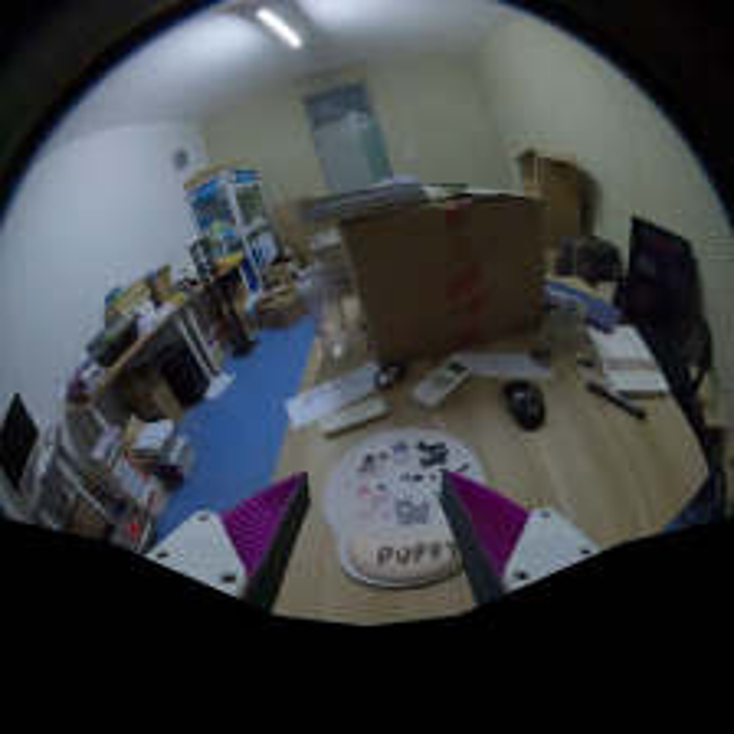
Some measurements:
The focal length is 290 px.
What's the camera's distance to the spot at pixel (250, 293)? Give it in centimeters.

around 308.0 cm

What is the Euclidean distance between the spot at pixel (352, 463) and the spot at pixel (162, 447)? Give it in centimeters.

around 141.8 cm

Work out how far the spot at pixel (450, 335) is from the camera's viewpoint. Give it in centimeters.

around 58.5 cm

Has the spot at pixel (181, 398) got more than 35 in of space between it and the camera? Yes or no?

yes

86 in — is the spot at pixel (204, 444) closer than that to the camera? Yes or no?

yes

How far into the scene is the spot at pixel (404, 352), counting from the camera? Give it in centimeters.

around 59.8 cm

